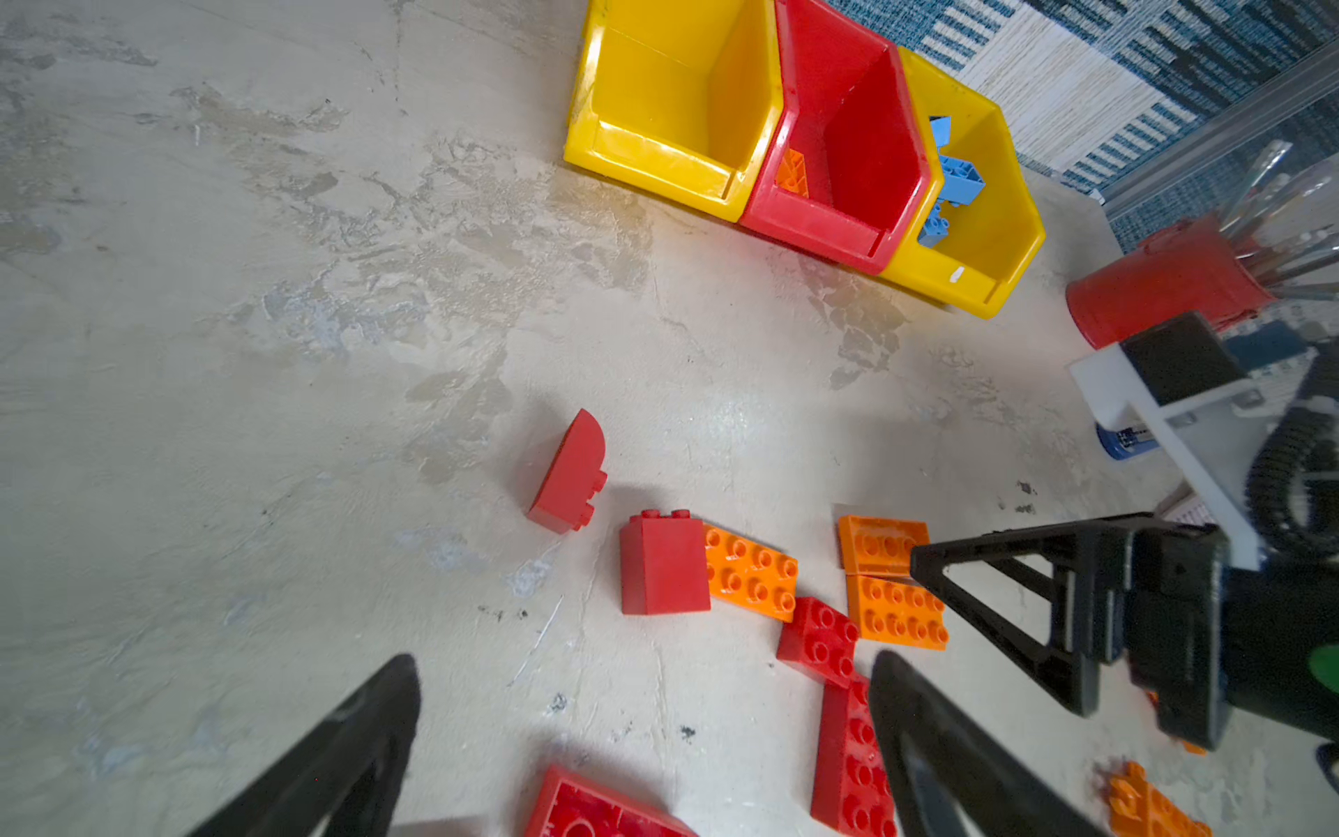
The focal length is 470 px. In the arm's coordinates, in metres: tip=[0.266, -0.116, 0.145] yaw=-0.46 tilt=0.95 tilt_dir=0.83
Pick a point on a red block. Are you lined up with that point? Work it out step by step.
Red block: at (664, 570)
Where the gripper would land if lowered straight down: (527, 652)
Error right in the image ≈ 0.052 m
Error up in the image ≈ 0.031 m
Image right, in the arm's axes = (cos(yaw), sin(yaw)) = (cos(-0.46), sin(-0.46)) = (0.896, -0.444)
Image up, in the arm's axes = (-sin(yaw), cos(yaw)) = (0.444, 0.896)
Move = error right · image right + error up · image up = 0.052 · (0.896, -0.444) + 0.031 · (0.444, 0.896) = (0.060, 0.005) m
Target = tip + move = (0.266, -0.116) + (0.060, 0.005) = (0.326, -0.111) m
Length of the move = √(0.060² + 0.005²) = 0.060 m
Lined up (within 0.02 m)? 0.060 ≥ 0.02, so no
